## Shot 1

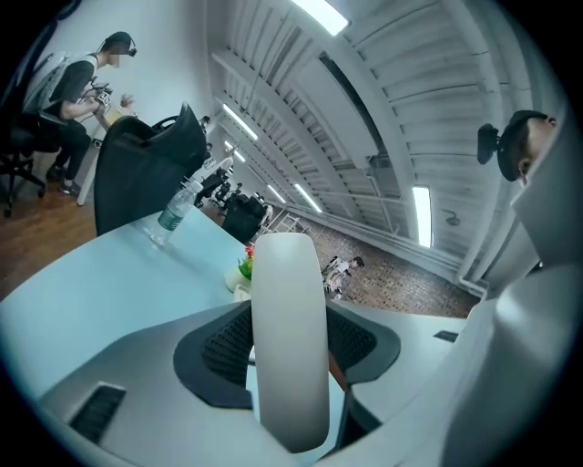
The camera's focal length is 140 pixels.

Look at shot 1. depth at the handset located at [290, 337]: 76 millimeters
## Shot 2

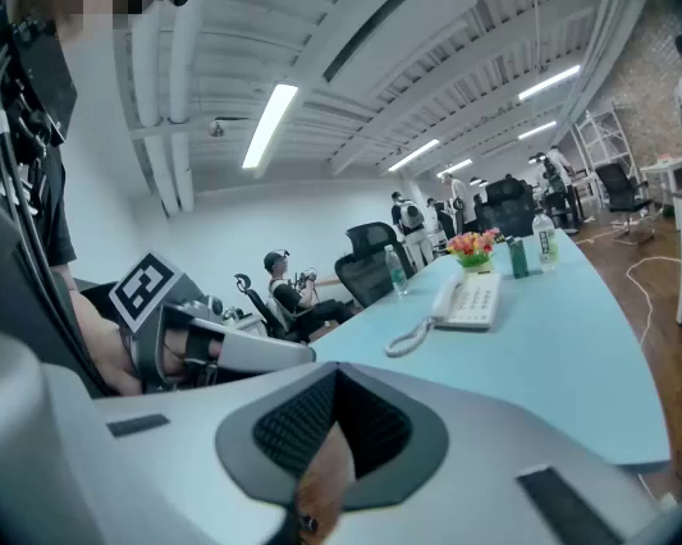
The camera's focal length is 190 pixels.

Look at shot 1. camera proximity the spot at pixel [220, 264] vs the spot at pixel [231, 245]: The spot at pixel [220, 264]
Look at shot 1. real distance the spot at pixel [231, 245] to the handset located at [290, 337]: 876 millimeters
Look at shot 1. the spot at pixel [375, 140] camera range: 1407 millimeters
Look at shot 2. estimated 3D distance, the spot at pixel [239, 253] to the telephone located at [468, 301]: 2833 millimeters
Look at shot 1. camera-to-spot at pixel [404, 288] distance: 2198 millimeters
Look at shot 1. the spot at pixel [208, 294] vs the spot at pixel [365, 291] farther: The spot at pixel [365, 291]
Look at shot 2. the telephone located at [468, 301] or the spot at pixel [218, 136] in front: The telephone located at [468, 301]
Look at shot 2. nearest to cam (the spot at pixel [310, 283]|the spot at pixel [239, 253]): The spot at pixel [310, 283]
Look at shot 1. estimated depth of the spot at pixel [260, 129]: 3472 millimeters
